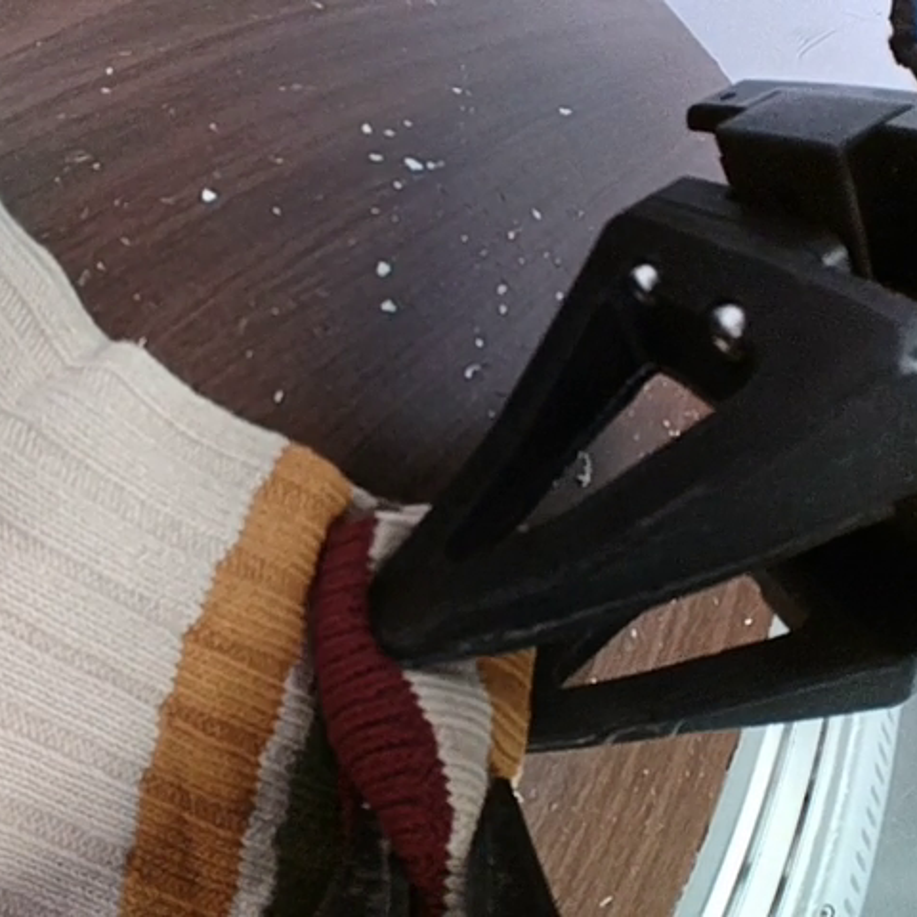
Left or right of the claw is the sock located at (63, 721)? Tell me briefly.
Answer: Left, as far as I can tell.
